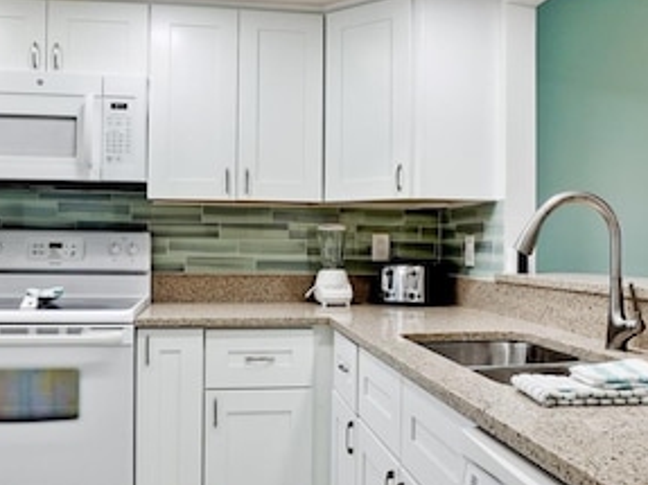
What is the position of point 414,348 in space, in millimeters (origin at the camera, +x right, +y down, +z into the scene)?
(223, 260, 1728)

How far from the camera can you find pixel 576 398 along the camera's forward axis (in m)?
1.12

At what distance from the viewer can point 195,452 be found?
240 cm

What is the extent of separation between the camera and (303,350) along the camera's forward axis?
245 centimetres

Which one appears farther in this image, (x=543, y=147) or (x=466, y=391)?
(x=543, y=147)

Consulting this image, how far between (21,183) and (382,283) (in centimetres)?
151

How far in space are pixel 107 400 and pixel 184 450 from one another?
0.31 m

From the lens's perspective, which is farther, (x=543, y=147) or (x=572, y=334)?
(x=543, y=147)

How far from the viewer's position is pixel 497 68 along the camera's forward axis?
260cm

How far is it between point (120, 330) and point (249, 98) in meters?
1.02

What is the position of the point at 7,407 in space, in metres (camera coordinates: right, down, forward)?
(-1.00, 0.52, 2.27)

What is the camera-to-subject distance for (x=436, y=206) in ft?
9.70

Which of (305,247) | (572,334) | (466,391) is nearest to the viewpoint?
(466,391)

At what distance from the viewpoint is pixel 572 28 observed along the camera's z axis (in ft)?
9.71

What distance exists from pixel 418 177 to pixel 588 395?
1.50 m

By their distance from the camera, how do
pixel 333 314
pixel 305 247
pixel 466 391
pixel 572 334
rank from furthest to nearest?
pixel 305 247 > pixel 333 314 > pixel 572 334 > pixel 466 391

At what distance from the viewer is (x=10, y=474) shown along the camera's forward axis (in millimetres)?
2263

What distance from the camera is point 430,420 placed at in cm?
140

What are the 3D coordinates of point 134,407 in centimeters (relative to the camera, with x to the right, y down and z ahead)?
(-63, 55, 236)

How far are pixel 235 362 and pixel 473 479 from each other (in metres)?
1.44

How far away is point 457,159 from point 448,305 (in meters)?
0.66

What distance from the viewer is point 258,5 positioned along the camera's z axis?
9.00 feet

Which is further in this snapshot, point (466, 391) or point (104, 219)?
point (104, 219)
